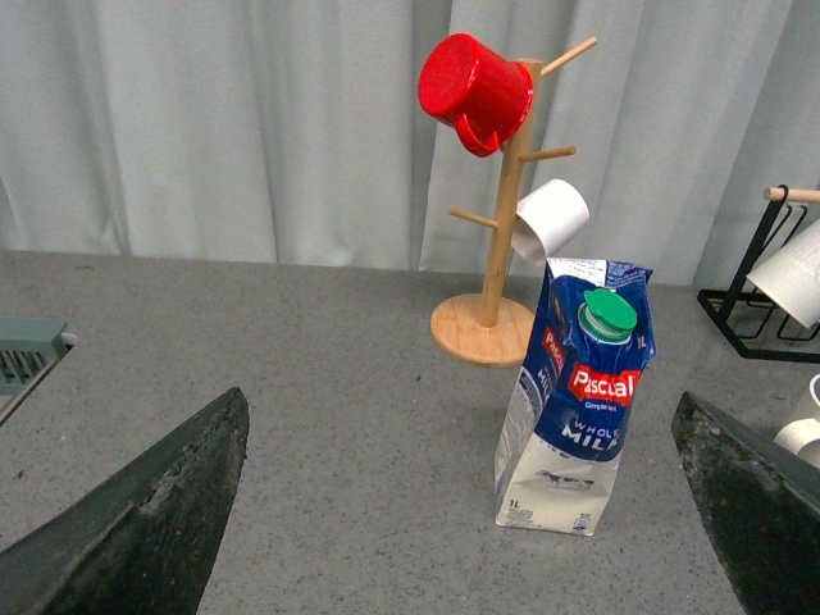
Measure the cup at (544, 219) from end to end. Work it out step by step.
True size ≈ 9.2 cm
Endpoints: (515, 250), (574, 190)
Apparent size = √((574 - 515)² + (250 - 190)²) = 84 px
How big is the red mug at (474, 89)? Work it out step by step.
True size ≈ 9.3 cm
Endpoints: (433, 51), (518, 129)
Apparent size = √((518 - 433)² + (129 - 51)²) = 115 px
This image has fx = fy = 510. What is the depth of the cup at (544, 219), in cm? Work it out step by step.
Depth = focal length × true size / apparent size = 510 × 9.2 / 84 = 55.9 cm
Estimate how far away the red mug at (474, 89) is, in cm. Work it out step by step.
Depth = focal length × true size / apparent size = 510 × 9.3 / 115 = 41.2 cm
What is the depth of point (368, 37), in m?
0.55
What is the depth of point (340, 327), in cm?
58.8
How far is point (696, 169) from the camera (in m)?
0.62
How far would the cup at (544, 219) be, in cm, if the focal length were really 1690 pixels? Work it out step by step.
Depth = focal length × true size / apparent size = 1690 × 9.2 / 84 = 185.1 cm
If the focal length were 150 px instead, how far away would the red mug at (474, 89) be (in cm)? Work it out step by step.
Depth = focal length × true size / apparent size = 150 × 9.3 / 115 = 12.1 cm
